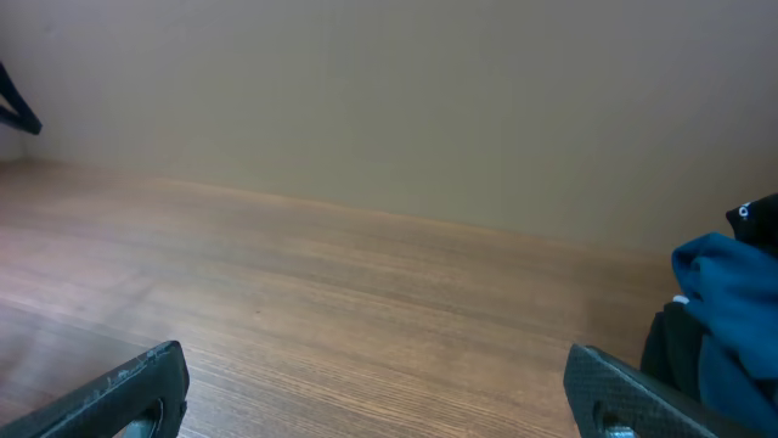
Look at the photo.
Is the gripper more to the left than the black cloth at (674, 341) is? Return a boolean.
True
Is the gripper more to the left than the black fabric at (751, 219) is? Return a boolean.
True
Is the gripper more to the left than the blue fabric at (725, 269) is? Return a boolean.
True
For this image, determine the depth of the black cloth at (674, 341). Report lengths in metres. Round it. Just the number.
0.35
Along the approach direction, how far must the gripper still advance to reach the black fabric at (751, 219), in metres? Round it. Just the number.
0.22
0.5m forward along the gripper axis — would that still leave it short of the blue fabric at (725, 269)? Return a boolean.
False
